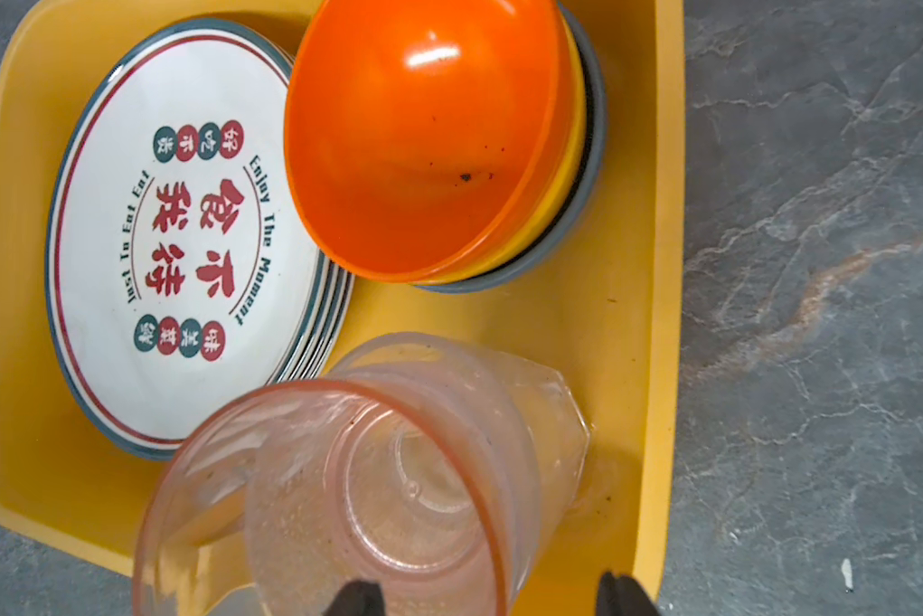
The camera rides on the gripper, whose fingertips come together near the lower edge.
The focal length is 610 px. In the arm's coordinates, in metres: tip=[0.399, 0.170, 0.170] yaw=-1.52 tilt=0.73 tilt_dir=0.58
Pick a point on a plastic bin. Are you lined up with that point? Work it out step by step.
Plastic bin: pixel (662, 193)
Spot straight below the gripper: (649, 453)
Gap right in the picture ≈ 0.020 m
Gap up in the picture ≈ 0.079 m
Picture right, in the arm's axes = (cos(yaw), sin(yaw)) = (cos(-1.52), sin(-1.52)) = (0.051, -0.999)
Picture up, in the arm's axes = (-sin(yaw), cos(yaw)) = (0.999, 0.051)
Move = gap right * picture right + gap up * picture up = 0.020 * (0.051, -0.999) + 0.079 * (0.999, 0.051) = (0.080, -0.016) m
Target = tip + move = (0.399, 0.170) + (0.080, -0.016) = (0.479, 0.154) m
Length of the move = sqrt(0.080^2 + (-0.016)^2) = 0.082 m
Lined up (within 0.02 m)? 0.082 >= 0.02, so no
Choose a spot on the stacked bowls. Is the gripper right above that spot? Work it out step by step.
Stacked bowls: pixel (427, 116)
Spot straight below the gripper: (649, 453)
Gap right in the picture ≈ -0.066 m
Gap up in the picture ≈ 0.120 m
Picture right, in the arm's axes = (cos(yaw), sin(yaw)) = (cos(-1.52), sin(-1.52)) = (0.051, -0.999)
Picture up, in the arm's axes = (-sin(yaw), cos(yaw)) = (0.999, 0.051)
Move = gap right * picture right + gap up * picture up = -0.066 * (0.051, -0.999) + 0.120 * (0.999, 0.051) = (0.117, 0.072) m
Target = tip + move = (0.399, 0.170) + (0.117, 0.072) = (0.516, 0.242) m
Length of the move = sqrt(0.117^2 + 0.072^2) = 0.137 m
Lined up (within 0.02 m)? 0.137 >= 0.02, so no
